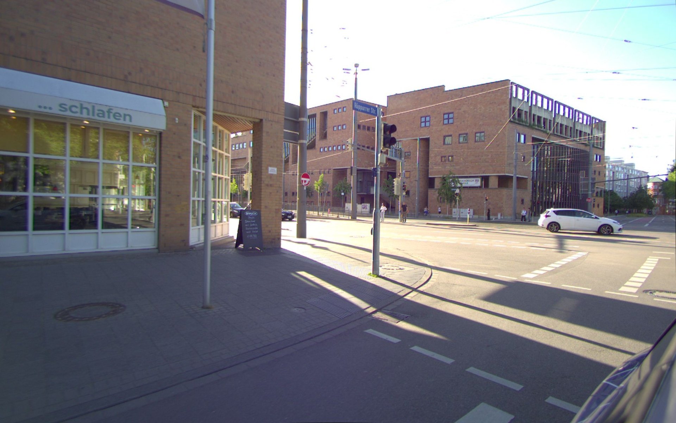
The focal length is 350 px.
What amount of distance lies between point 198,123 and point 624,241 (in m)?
17.3

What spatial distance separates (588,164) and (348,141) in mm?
56372

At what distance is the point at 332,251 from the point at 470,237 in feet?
29.6

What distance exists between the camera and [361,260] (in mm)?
9376

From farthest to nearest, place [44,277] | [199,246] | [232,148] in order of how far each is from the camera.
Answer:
[232,148]
[199,246]
[44,277]

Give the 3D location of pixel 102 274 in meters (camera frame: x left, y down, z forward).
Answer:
(4.12, 1.15, 6.25)

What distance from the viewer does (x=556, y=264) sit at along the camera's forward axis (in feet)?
31.0

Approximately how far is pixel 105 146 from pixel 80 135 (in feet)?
1.68

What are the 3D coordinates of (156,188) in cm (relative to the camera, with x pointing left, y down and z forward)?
(447, -46, 883)

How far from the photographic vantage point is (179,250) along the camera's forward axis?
907 centimetres

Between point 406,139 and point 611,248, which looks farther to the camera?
point 406,139

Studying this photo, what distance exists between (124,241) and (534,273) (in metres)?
9.84

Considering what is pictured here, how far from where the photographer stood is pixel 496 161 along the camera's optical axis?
52960 mm

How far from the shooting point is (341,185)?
2542 inches

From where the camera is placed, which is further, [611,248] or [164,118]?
[611,248]

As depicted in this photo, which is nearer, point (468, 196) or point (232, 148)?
point (232, 148)

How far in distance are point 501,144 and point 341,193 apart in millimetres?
27303

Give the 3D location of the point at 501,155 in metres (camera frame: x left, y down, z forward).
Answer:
(-25.28, -7.48, 52.50)

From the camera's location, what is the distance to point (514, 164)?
5301cm

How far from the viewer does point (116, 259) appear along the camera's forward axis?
7572 mm

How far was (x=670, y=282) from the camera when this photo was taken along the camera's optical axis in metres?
7.11

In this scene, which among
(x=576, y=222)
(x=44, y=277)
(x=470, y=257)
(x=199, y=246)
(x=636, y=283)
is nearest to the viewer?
(x=44, y=277)

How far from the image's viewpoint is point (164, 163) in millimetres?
8915
